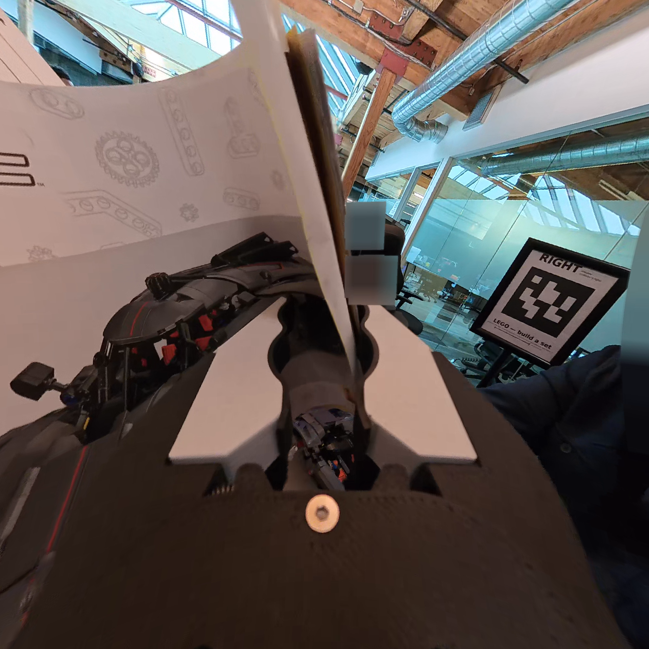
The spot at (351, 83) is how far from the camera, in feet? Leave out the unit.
15.2
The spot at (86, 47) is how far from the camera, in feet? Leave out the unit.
15.9
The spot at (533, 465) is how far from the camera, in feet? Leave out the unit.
0.2
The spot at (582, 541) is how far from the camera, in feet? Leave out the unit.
1.2
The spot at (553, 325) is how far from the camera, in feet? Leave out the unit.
2.5
